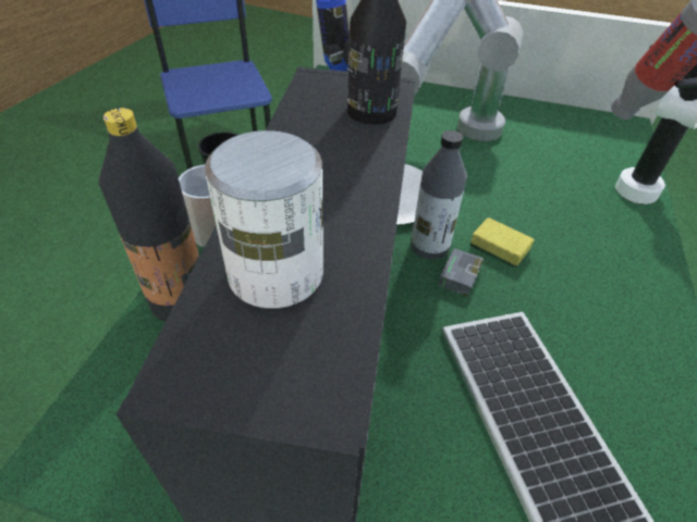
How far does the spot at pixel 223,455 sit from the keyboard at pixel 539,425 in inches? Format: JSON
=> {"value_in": 17.2}
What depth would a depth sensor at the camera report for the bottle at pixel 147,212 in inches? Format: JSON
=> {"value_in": 22.9}
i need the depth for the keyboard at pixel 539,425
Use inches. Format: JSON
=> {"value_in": 24.2}
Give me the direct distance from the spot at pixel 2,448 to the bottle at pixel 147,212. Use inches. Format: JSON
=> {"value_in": 55.6}
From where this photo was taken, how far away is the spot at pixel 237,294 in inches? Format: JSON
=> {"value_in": 14.5}
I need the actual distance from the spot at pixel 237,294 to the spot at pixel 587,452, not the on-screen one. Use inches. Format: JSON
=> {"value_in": 18.9}
